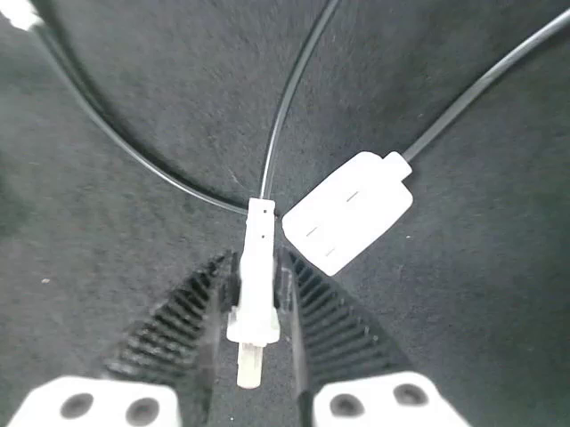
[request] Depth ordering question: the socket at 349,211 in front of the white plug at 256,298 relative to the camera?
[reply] nope
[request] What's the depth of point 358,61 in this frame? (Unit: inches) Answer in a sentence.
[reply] The camera sees point 358,61 at a depth of 6.5in.
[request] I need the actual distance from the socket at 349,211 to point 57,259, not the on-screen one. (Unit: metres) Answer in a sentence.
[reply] A string stretched from the socket at 349,211 to point 57,259 would measure 0.144m.
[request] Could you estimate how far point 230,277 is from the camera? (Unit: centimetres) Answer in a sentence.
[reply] In camera coordinates, point 230,277 has a depth of 11.8cm.
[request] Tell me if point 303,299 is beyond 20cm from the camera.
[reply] nope
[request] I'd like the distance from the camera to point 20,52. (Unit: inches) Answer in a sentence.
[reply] Relative to the camera, point 20,52 sits at a depth of 6.8in.
